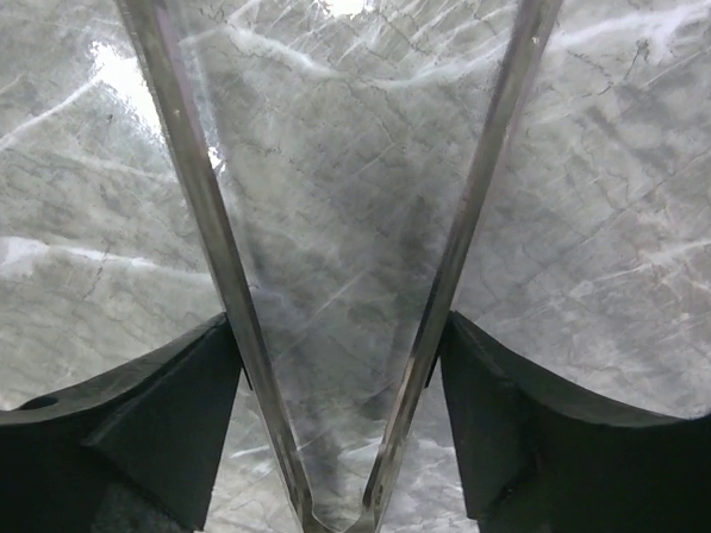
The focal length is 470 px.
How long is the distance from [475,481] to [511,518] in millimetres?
24

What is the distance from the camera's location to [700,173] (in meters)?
0.134

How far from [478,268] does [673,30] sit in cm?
8.0

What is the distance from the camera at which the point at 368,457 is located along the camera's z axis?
0.176 meters

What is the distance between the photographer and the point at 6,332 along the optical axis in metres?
0.154

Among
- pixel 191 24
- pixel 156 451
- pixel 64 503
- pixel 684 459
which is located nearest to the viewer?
pixel 684 459

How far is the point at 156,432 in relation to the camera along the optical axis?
0.088m

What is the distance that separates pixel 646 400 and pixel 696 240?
0.199ft

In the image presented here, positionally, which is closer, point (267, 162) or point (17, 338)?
point (267, 162)

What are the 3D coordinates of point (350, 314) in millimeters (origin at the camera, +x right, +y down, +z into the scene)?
(-2, 16, 152)

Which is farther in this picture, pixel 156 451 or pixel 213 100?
pixel 213 100

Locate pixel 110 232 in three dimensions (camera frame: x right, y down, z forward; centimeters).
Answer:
(-7.4, -1.0, 14.1)

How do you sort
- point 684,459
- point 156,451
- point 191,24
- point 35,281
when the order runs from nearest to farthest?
point 684,459
point 156,451
point 191,24
point 35,281

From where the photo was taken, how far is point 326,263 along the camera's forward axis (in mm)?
145

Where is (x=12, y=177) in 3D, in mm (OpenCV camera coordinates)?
(-99, -26, 134)

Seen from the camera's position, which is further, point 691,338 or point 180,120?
point 691,338

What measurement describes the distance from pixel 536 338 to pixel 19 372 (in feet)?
0.580

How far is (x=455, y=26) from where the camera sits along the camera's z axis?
11.9cm

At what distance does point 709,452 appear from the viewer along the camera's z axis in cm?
3.9

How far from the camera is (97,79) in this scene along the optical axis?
123mm

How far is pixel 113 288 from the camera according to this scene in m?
0.148

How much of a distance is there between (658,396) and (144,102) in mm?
192
